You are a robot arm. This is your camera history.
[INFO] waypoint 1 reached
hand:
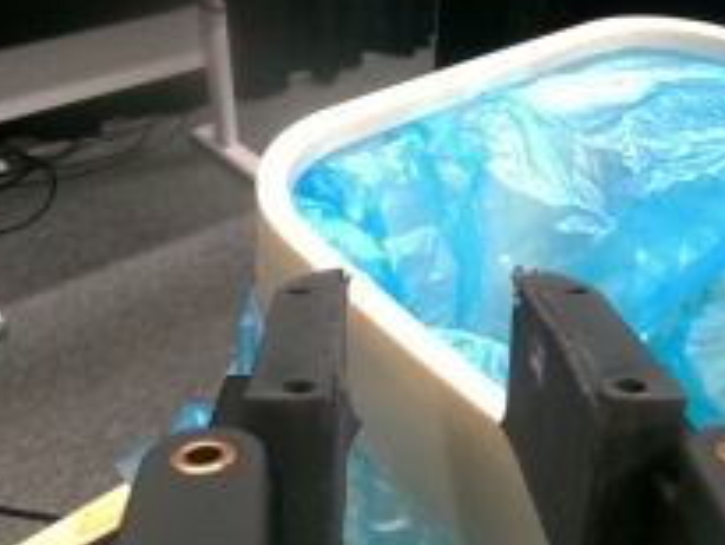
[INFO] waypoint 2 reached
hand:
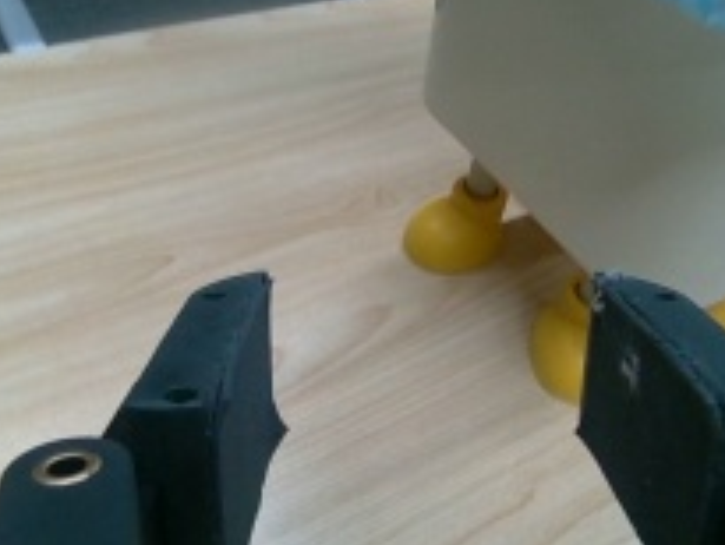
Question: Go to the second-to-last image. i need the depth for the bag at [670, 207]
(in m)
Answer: ~0.21 meters

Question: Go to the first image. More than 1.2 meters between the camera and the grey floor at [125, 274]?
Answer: yep

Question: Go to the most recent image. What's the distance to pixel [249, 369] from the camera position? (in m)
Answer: ~0.09 meters

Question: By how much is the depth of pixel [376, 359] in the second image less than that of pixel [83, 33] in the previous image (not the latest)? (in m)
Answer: 1.40 meters

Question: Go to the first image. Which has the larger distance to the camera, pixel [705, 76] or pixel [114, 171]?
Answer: pixel [114, 171]

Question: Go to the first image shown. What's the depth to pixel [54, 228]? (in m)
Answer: ~1.74 meters

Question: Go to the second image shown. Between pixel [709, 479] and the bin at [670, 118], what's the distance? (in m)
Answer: ~0.15 meters

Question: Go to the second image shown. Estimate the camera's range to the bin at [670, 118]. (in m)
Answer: ~0.20 meters

